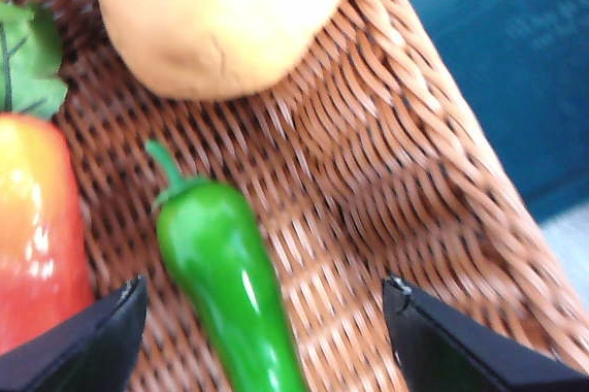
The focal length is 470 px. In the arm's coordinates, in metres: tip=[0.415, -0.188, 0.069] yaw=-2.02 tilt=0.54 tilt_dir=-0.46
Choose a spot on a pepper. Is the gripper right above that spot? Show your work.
Pepper: pixel (229, 309)
Spot straight below the gripper: (266, 290)
Offset right in the picture ≈ -0.012 m
Offset up in the picture ≈ -0.006 m
Picture right, in the arm's axes = (cos(yaw), sin(yaw)) = (cos(-2.02), sin(-2.02)) = (-0.434, -0.901)
Picture up, in the arm's axes = (-sin(yaw), cos(yaw)) = (0.901, -0.434)
Move = offset right × picture right + offset up × picture up = -0.012 × (-0.434, -0.901) + (-0.006) × (0.901, -0.434) = (0.000, 0.013) m
Target = tip + move = (0.415, -0.188) + (0.000, 0.013) = (0.415, -0.175) m
Length of the move = √(0.000² + 0.013²) = 0.013 m
Lined up (within 0.02 m)? 0.013 < 0.02, so yes
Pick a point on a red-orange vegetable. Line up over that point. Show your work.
Red-orange vegetable: pixel (12, 228)
Spot straight below the gripper: (266, 290)
Offset right in the picture ≈ -0.075 m
Offset up in the picture ≈ 0.019 m
Picture right, in the arm's axes = (cos(yaw), sin(yaw)) = (cos(-2.02), sin(-2.02)) = (-0.434, -0.901)
Picture up, in the arm's axes = (-sin(yaw), cos(yaw)) = (0.901, -0.434)
Move = offset right × picture right + offset up × picture up = -0.075 × (-0.434, -0.901) + 0.019 × (0.901, -0.434) = (0.050, 0.059) m
Target = tip + move = (0.415, -0.188) + (0.050, 0.059) = (0.465, -0.129) m
Length of the move = √(0.050² + 0.059²) = 0.077 m
Lined up to begin with (within 0.02 m)? 0.077 ≥ 0.02, so no
